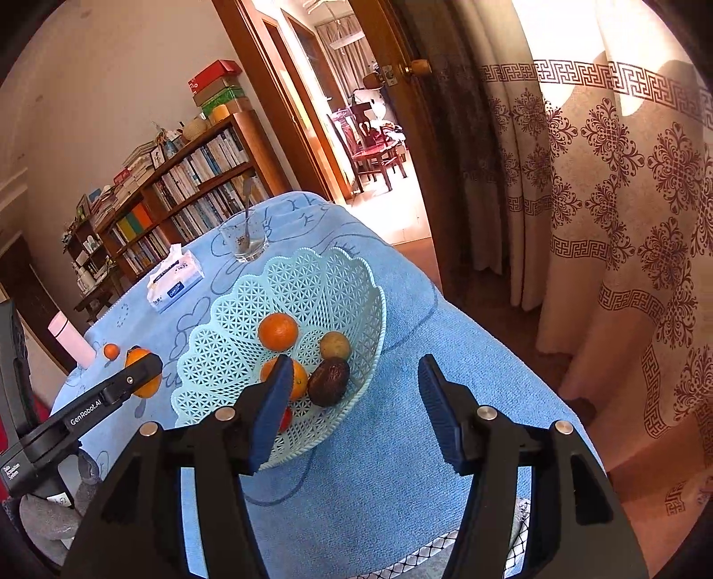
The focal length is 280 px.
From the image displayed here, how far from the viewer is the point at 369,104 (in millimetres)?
2480

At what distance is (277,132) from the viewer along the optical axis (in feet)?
4.071

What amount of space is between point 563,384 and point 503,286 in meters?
0.539

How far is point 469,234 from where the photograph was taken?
1067 millimetres

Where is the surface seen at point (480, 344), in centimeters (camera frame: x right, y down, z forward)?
(9.1, 3.8, 18.0)

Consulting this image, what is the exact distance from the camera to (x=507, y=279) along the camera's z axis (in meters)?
1.062

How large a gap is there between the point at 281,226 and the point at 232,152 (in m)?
0.999

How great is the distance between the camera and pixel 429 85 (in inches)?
28.51

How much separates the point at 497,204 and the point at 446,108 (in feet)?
1.322

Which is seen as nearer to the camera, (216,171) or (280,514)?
(280,514)

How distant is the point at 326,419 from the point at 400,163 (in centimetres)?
306.2

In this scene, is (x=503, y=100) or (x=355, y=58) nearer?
(x=503, y=100)

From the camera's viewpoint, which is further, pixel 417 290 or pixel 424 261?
pixel 424 261

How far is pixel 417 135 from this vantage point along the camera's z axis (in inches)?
23.50

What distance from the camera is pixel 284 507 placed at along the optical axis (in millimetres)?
145

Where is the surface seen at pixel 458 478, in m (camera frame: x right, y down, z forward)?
(0.060, 0.107, 0.122)

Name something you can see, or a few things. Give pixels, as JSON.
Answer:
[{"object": "curtain", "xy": [602, 201]}, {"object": "pink bottle", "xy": [71, 336]}]

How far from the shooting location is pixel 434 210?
73.1 centimetres
